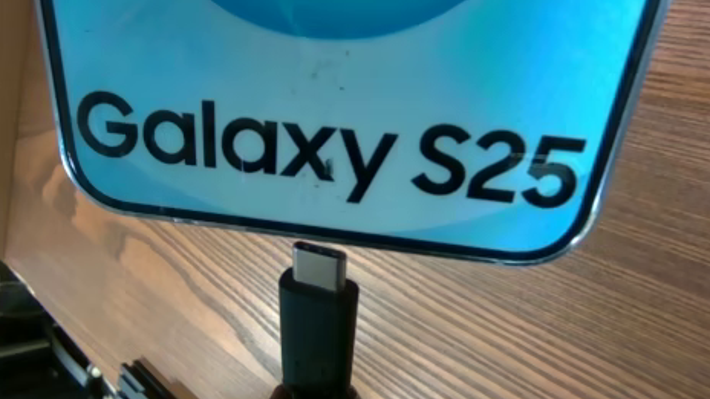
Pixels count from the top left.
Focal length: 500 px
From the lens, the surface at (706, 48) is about 230 mm away.
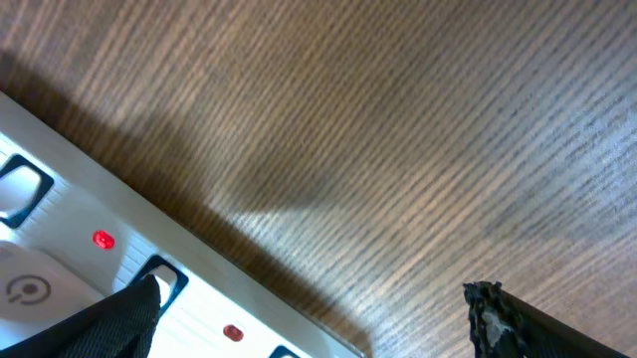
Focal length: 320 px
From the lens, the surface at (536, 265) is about 119 mm away.
